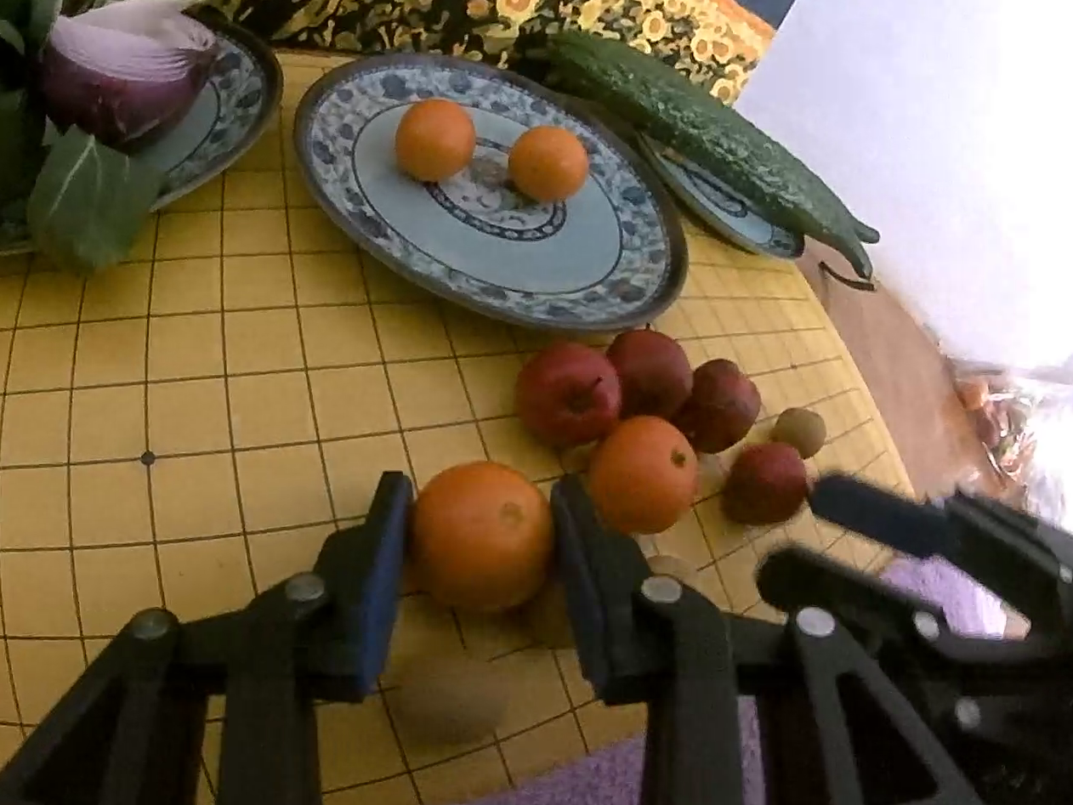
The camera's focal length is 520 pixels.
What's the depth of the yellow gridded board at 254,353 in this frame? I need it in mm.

Around 141 mm.

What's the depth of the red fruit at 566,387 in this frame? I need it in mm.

Around 142 mm.

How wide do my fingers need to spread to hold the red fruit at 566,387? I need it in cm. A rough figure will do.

Around 3 cm.

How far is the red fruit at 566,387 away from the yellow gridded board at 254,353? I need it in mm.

Around 89 mm.

